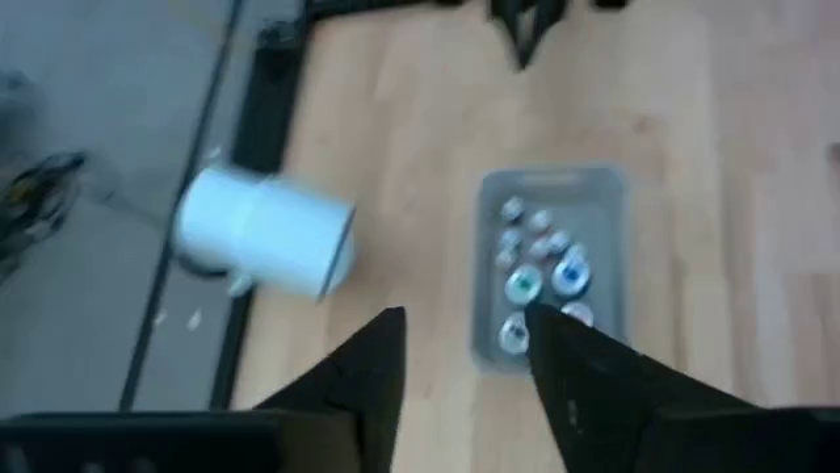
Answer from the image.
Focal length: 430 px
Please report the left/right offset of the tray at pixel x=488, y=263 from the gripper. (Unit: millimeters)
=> Probably 58mm right.
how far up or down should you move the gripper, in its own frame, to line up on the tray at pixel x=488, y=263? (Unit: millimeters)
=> Shift 121mm down.
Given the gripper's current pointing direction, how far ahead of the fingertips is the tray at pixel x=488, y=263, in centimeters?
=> About 32.0cm.
